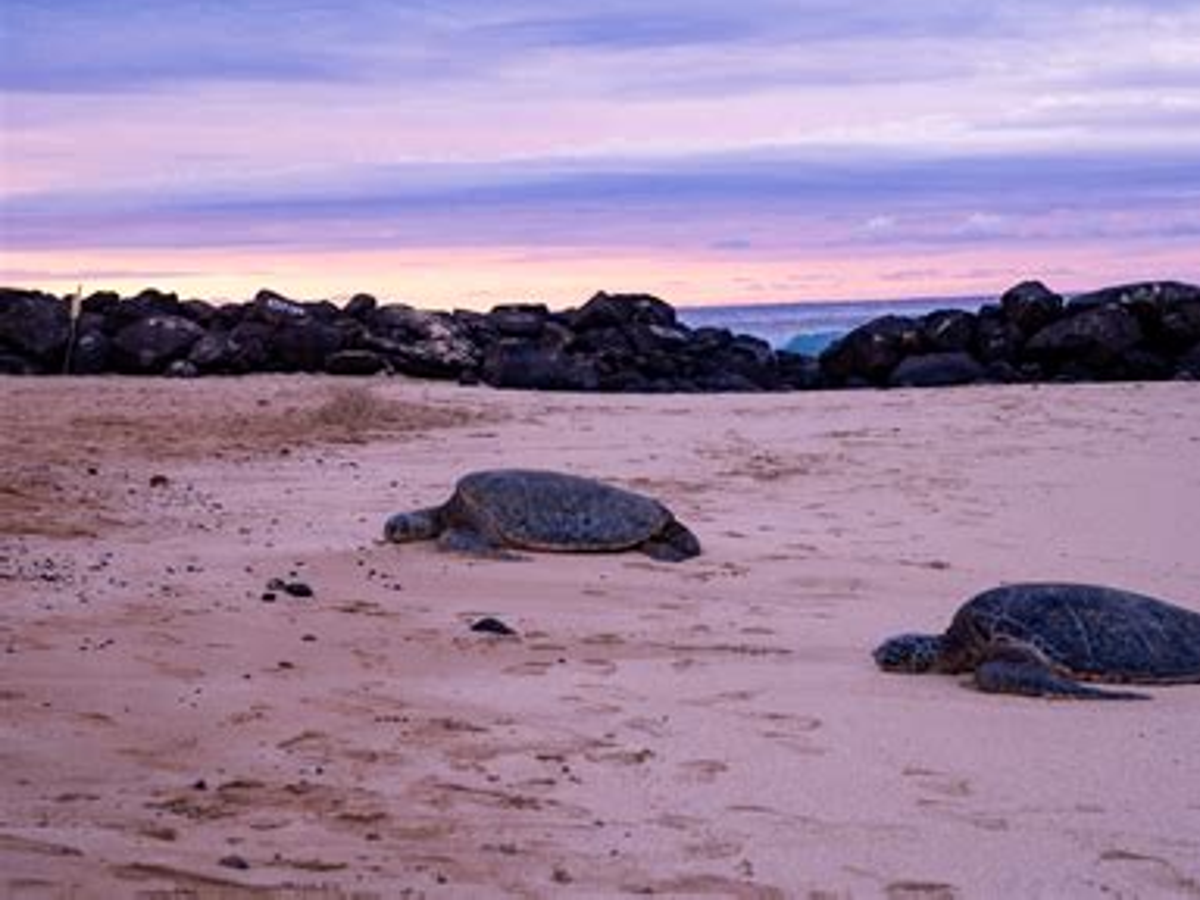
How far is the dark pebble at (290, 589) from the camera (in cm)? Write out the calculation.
Endpoints: (266, 585), (314, 591)
Physical span ≈ 22.5 cm
Span in pixels = √((314 - 266)² + (591 - 585)²) = 48 px
Focal length ≈ 1780 px
Depth = focal length · physical span / span in pixels = 1780 · 22.5 / 48 = 834.4 cm
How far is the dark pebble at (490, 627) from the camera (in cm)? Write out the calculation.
Endpoints: (469, 625), (516, 631)
Physical span ≈ 21.2 cm
Span in pixels = √((516 - 469)² + (631 - 625)²) = 47 px
Depth = focal length · physical span / span in pixels = 1780 · 21.2 / 47 = 802.9 cm
